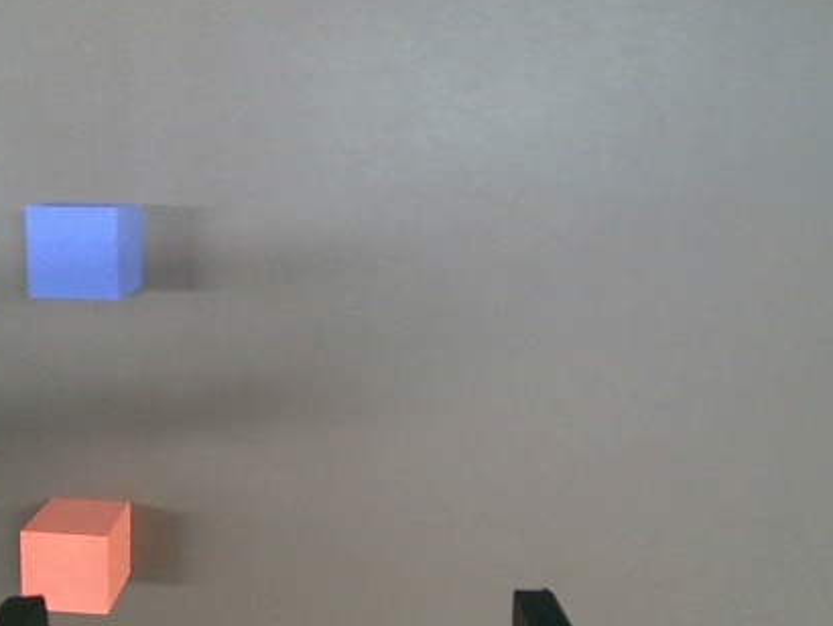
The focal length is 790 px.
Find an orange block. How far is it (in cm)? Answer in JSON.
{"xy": [78, 539], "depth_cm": 54.8}
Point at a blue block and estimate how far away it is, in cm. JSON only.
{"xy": [82, 246], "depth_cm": 50.4}
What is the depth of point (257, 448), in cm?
59.7
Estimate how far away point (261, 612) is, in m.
0.63
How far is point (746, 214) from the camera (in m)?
0.55
